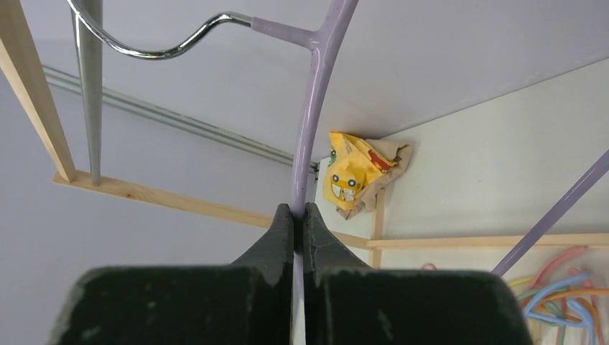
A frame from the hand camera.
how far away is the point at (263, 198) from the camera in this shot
~97.8 centimetres
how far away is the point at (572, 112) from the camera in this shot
~45.9 centimetres
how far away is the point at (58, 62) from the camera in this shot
~71.2 centimetres
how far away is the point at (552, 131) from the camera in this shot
~47.4 centimetres
